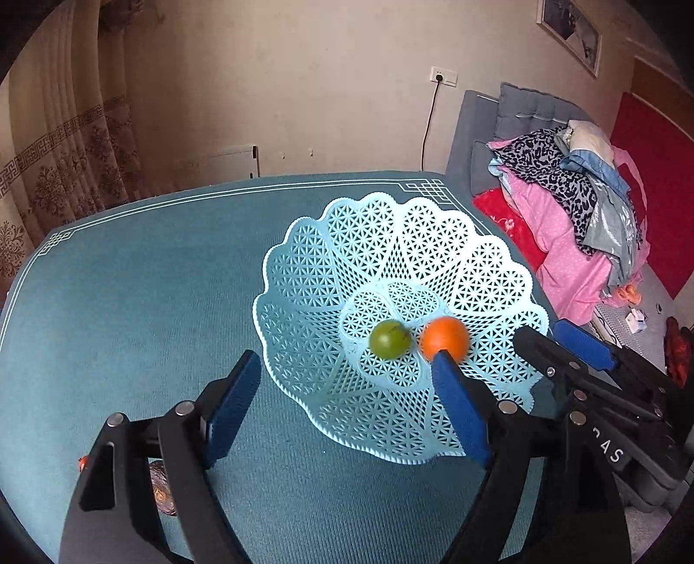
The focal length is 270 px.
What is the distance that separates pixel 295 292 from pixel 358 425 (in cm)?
10.7

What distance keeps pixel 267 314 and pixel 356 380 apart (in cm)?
7.9

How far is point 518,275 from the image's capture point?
0.652 ft

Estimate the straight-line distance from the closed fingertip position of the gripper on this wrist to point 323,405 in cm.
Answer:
3.6

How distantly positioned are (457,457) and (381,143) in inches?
57.37

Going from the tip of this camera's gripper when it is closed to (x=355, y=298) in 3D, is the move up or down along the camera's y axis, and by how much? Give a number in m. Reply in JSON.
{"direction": "up", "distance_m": 0.023}

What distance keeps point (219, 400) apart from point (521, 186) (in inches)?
57.00

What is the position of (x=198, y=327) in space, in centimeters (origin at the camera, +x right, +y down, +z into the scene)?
(-12.5, 3.7, 20.2)

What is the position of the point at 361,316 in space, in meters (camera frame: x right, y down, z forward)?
(0.014, 0.026, 0.220)

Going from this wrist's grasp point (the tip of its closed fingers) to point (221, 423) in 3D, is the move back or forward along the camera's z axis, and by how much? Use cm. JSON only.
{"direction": "back", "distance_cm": 6.0}

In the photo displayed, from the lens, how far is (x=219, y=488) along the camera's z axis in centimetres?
12.5

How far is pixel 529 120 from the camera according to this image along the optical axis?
104.8 centimetres

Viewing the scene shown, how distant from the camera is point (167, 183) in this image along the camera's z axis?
1087 millimetres

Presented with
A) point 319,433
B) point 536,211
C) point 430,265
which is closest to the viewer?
point 319,433

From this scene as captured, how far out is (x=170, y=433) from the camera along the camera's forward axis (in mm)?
56

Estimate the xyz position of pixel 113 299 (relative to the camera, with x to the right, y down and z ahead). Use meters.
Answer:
(-0.242, 0.015, 0.203)

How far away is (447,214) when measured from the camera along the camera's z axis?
235 millimetres

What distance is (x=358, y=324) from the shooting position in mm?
216

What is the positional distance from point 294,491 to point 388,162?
154.2cm

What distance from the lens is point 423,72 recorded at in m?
1.016

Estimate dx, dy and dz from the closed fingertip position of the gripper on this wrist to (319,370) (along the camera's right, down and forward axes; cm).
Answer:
(-1.6, 2.2, 4.0)

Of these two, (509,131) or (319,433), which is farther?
(509,131)

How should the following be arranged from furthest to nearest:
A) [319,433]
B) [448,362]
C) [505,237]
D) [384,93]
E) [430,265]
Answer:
[384,93] → [505,237] → [430,265] → [319,433] → [448,362]

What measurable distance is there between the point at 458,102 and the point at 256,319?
1654mm

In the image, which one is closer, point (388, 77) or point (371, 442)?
point (371, 442)

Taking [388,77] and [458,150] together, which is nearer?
[388,77]

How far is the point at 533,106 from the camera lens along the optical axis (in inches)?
38.90
